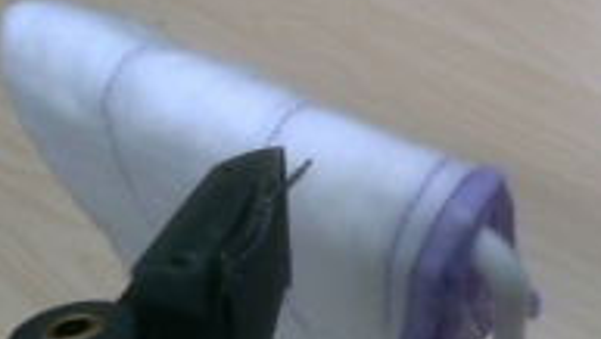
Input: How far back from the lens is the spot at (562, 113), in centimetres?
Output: roughly 36.1 cm
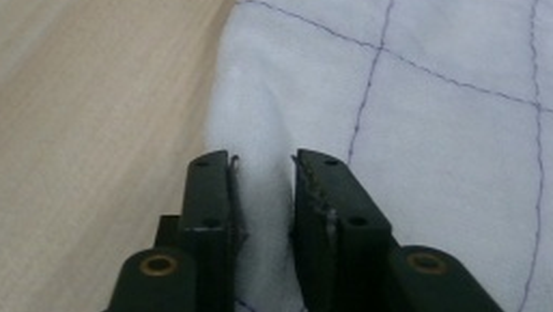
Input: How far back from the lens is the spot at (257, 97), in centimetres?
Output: roughly 10.7 cm
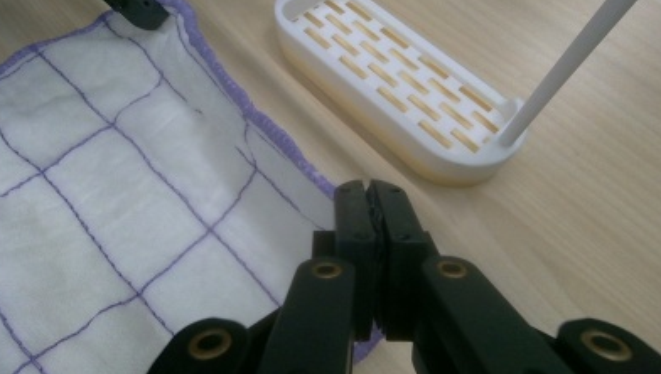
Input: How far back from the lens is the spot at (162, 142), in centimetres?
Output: roughly 20.6 cm
